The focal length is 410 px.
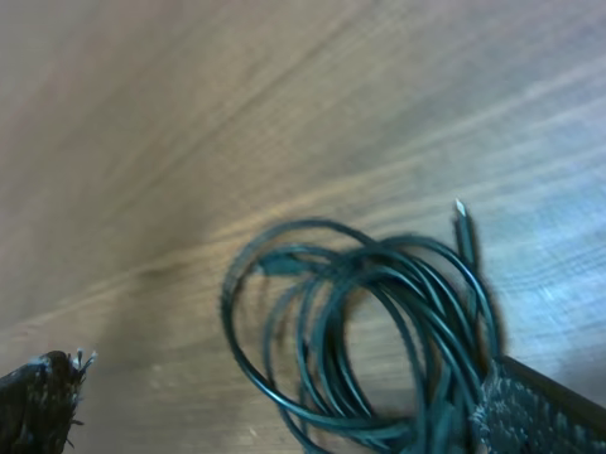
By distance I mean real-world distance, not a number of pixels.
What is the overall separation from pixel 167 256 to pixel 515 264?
0.243 meters

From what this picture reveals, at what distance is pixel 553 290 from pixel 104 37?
0.523 m

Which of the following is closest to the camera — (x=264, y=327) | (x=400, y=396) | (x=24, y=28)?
(x=400, y=396)

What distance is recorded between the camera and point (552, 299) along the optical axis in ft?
0.576

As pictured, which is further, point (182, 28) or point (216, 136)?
point (182, 28)

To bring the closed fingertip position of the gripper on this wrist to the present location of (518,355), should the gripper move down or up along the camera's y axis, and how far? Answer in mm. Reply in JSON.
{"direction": "down", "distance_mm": 20}

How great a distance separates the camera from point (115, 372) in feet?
1.066

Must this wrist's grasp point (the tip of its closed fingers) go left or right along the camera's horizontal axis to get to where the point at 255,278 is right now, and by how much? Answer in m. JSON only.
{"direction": "left", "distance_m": 0.027}

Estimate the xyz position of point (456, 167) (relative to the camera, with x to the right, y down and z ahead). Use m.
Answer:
(0.077, -0.030, 0.209)

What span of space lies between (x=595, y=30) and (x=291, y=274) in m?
0.193

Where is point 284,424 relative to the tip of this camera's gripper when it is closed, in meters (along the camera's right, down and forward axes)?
(-0.007, 0.078, 0.137)

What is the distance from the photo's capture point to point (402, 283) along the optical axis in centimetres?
20.4

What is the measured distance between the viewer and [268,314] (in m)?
0.254

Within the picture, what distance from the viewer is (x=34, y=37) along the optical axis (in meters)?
0.534

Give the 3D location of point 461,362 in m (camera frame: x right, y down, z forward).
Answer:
(0.069, 0.059, 0.182)

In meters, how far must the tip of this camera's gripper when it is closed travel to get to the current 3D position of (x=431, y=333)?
0.118

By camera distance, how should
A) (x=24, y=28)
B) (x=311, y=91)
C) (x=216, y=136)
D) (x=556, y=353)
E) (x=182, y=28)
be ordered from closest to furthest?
(x=556, y=353)
(x=311, y=91)
(x=216, y=136)
(x=182, y=28)
(x=24, y=28)

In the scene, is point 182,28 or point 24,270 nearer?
point 182,28

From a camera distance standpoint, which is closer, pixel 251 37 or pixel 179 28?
pixel 251 37

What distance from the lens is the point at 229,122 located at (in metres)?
0.314

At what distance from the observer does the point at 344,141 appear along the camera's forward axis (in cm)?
25.0

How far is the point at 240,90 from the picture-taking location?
315 mm

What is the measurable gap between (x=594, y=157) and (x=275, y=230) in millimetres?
169

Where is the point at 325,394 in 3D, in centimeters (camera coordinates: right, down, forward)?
(1.1, 8.8, 21.6)

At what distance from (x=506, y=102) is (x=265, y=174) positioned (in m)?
0.150

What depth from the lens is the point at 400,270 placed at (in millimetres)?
204

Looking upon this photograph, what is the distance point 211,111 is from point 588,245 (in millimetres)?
268
